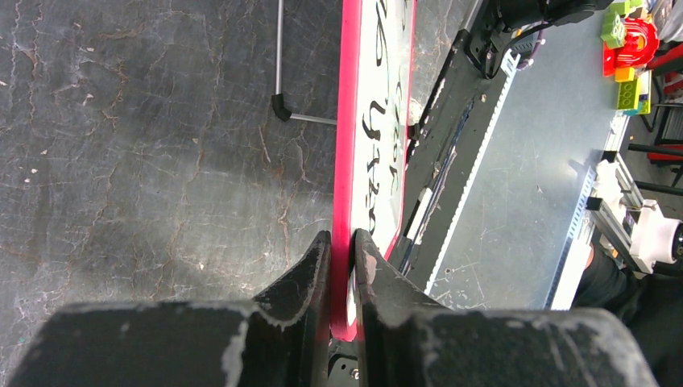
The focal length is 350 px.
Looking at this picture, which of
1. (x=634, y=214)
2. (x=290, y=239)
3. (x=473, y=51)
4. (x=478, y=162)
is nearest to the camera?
(x=290, y=239)

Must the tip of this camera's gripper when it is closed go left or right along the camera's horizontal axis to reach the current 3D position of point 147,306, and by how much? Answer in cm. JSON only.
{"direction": "left", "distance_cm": 1.8}

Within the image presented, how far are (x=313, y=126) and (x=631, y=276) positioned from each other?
1057 mm

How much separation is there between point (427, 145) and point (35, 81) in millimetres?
373

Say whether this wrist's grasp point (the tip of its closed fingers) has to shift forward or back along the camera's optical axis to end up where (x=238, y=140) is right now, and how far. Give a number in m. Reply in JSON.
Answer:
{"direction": "forward", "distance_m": 0.155}

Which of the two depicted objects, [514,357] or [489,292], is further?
[489,292]

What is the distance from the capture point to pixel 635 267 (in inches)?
36.01

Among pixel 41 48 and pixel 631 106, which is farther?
pixel 631 106

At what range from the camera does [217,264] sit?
12.03 inches

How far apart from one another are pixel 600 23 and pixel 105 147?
86.4cm

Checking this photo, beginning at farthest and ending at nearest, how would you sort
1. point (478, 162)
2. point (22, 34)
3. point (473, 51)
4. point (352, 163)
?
point (478, 162) → point (473, 51) → point (22, 34) → point (352, 163)

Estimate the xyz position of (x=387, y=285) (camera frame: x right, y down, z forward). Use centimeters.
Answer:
(1.0, 2.3, 8.8)

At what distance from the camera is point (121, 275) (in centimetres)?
26.4

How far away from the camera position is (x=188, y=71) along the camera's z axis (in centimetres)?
27.5

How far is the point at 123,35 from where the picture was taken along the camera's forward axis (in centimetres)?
24.8

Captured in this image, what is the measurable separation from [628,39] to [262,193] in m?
0.826

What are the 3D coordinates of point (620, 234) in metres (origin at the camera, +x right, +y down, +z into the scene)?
(0.648, 0.094, 0.816)

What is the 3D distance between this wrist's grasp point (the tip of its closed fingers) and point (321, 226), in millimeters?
215

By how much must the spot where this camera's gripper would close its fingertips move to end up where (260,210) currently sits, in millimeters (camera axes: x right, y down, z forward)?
(-78, -4, 173)

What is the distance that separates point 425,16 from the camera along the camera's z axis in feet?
1.359

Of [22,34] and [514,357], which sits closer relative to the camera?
[514,357]

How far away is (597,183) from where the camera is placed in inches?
29.45

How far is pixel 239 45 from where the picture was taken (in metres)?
0.295

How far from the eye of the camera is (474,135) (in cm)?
48.8

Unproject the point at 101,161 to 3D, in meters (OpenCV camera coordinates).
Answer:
(-0.177, -0.024, 0.249)

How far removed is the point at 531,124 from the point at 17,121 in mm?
633
